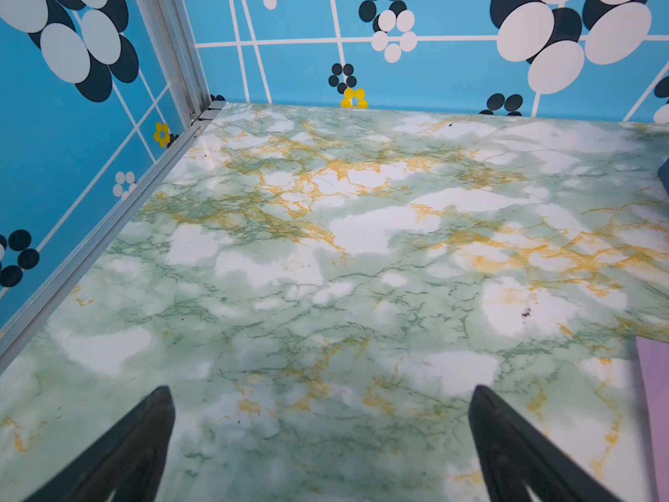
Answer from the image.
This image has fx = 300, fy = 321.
<question>Please tell me the depth of the spot at pixel (x=311, y=33) as seen from the camera.
(A) 36.4 cm (B) 23.0 cm (C) 57.5 cm</question>
<answer>(A) 36.4 cm</answer>
<question>Is the spot at pixel (x=605, y=305) farther from the camera than the spot at pixel (x=206, y=39), or is it the other way around?
(A) the spot at pixel (x=605, y=305) (B) the spot at pixel (x=206, y=39)</question>
<answer>(B) the spot at pixel (x=206, y=39)</answer>
<question>Guess how far the spot at pixel (x=188, y=13) is from the lens.
(A) 36.3 cm (B) 24.5 cm</question>
<answer>(A) 36.3 cm</answer>
